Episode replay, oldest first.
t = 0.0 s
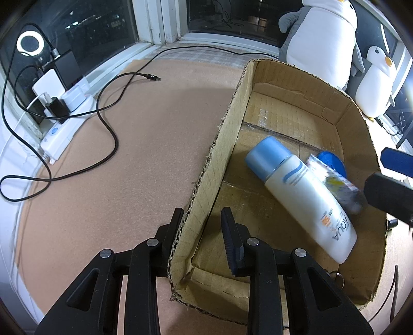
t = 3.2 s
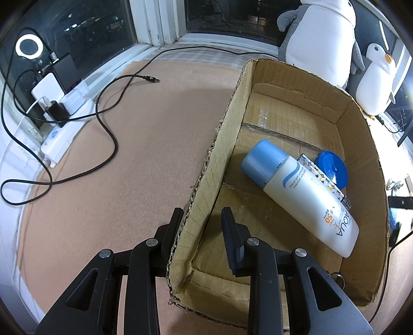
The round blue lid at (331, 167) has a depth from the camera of 134 mm.
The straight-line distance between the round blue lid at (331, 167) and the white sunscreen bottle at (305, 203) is 74 mm.
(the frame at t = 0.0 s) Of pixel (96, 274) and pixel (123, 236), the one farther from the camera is pixel (123, 236).
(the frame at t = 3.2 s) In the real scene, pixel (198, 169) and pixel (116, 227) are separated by 101 mm, point to point.
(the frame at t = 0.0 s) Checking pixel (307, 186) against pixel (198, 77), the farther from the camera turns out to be pixel (198, 77).
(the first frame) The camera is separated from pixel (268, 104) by 197 mm.
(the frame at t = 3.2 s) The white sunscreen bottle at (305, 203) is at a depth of 106 mm.
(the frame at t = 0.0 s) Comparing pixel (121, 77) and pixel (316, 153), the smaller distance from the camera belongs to pixel (316, 153).
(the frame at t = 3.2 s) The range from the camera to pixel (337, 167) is 134 mm.
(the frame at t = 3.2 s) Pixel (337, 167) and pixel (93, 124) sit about 340 mm from each other.
